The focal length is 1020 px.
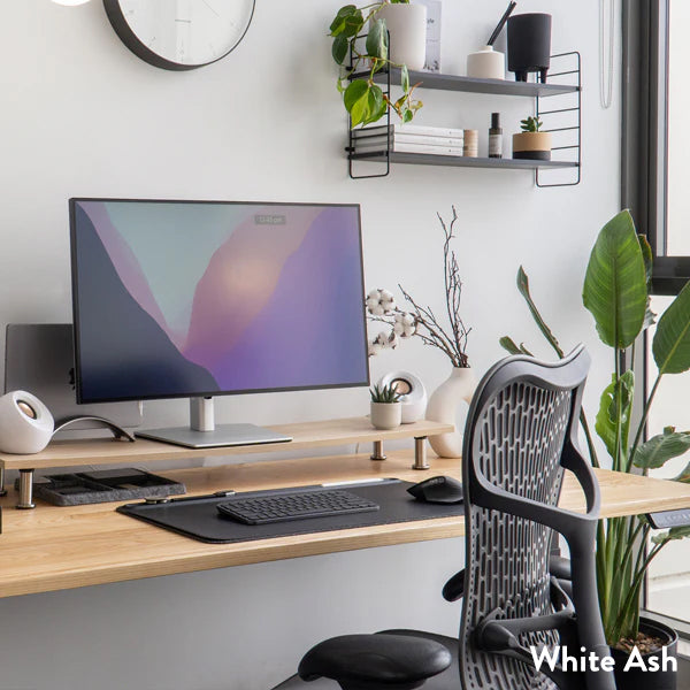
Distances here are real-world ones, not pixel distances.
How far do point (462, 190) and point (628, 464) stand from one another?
89 centimetres

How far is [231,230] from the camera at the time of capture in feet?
7.36

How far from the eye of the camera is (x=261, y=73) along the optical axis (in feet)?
8.40

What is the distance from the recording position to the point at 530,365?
1.54 m

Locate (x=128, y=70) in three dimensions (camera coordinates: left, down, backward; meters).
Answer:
(0.51, -0.64, -2.38)

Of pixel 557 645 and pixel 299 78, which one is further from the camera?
pixel 299 78

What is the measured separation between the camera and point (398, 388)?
8.52ft

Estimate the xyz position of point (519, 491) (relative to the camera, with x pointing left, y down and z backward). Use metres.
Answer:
(-0.27, 0.23, -1.60)

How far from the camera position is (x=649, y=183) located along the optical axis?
10.8 feet

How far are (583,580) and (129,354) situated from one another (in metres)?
1.04

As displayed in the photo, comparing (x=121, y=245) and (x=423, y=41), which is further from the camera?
(x=423, y=41)

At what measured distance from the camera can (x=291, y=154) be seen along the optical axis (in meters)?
2.62

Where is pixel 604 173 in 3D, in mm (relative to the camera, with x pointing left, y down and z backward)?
(-826, -548, -3246)

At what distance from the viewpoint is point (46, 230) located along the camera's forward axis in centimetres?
229

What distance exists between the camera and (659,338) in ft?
8.95

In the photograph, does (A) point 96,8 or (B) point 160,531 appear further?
(A) point 96,8

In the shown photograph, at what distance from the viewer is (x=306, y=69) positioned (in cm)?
263

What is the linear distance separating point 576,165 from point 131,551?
1854 mm

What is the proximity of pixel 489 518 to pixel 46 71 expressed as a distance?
4.71 feet

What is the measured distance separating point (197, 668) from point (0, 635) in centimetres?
50

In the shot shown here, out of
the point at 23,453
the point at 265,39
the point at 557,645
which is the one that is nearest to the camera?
the point at 557,645

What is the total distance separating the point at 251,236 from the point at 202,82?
1.53 feet

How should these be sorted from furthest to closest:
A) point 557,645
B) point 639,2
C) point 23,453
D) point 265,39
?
point 639,2 > point 265,39 > point 23,453 > point 557,645
